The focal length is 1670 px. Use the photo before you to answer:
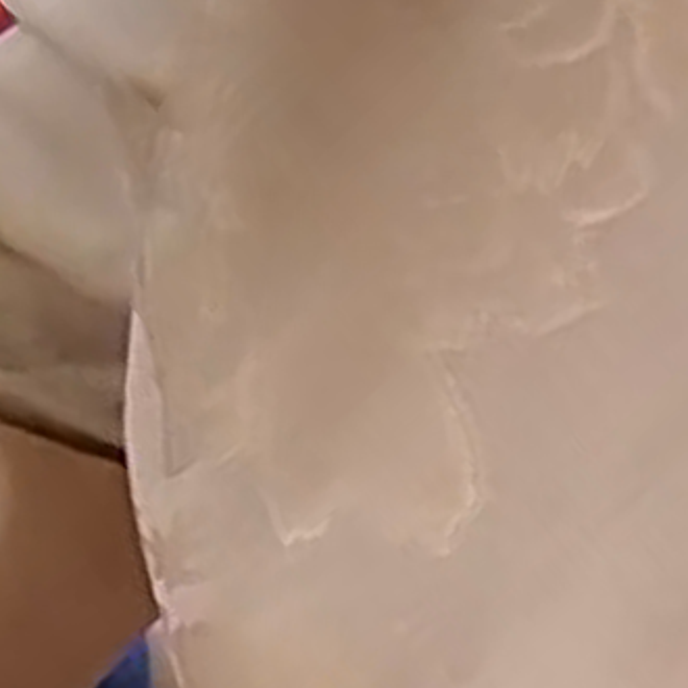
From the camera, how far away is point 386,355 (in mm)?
199

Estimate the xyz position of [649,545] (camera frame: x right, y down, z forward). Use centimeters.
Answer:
(3.2, 2.1, 18.1)

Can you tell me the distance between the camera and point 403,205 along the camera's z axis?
0.203 m

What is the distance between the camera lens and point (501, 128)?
7.93 inches

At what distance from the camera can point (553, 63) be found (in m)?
0.199

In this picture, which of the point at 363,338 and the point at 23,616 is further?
the point at 23,616

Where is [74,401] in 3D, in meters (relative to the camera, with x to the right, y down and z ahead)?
(-0.053, 0.011, 0.323)

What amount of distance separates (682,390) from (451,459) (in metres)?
0.027

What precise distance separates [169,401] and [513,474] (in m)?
0.043

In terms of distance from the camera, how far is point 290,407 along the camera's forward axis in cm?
19.9

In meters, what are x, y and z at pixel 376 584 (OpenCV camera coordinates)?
(0.003, 0.027, 0.193)

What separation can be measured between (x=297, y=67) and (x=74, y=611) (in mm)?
166

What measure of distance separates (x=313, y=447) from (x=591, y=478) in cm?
3.2

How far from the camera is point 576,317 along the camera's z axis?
0.627 ft

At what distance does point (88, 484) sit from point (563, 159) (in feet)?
0.522

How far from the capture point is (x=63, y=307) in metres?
0.316

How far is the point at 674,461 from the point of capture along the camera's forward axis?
18.2cm

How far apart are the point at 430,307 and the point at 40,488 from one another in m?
0.143

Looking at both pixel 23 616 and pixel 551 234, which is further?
pixel 23 616

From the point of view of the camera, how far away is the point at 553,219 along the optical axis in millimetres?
196
